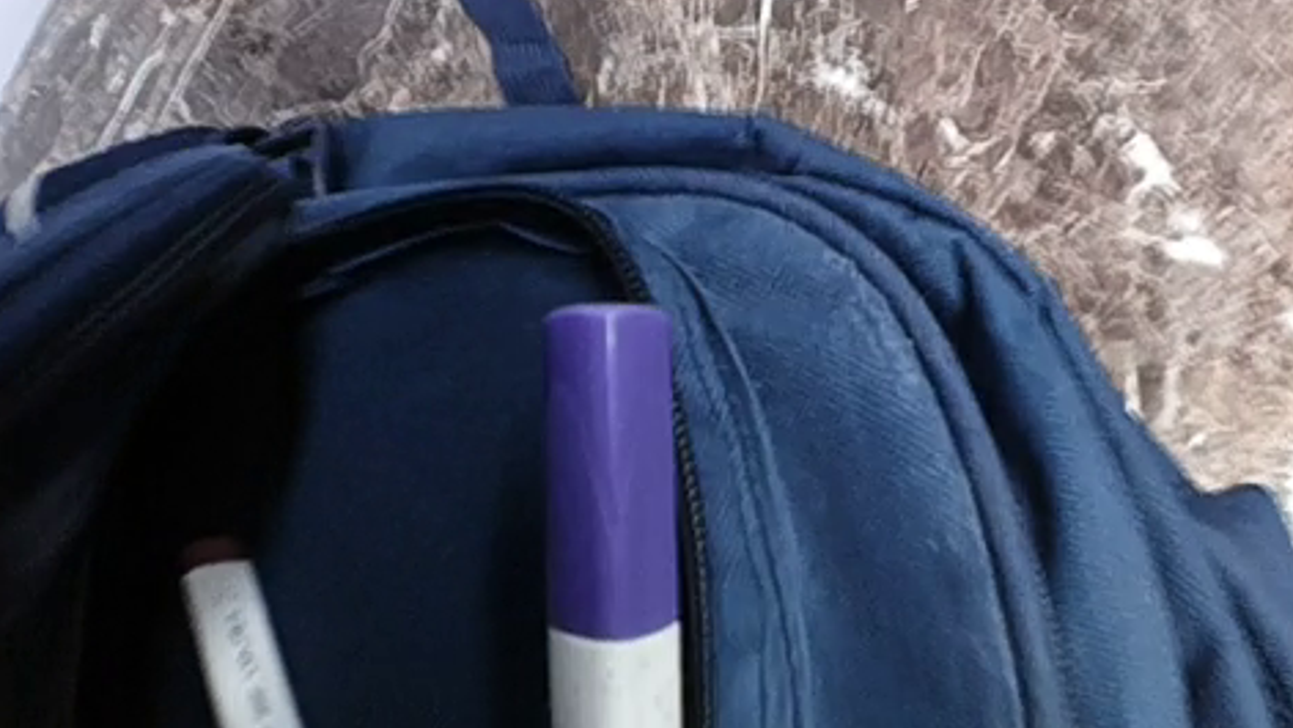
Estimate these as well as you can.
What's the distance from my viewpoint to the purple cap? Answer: 3.0 inches
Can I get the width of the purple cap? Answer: 0.4 inches
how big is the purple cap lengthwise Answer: 1.1 inches
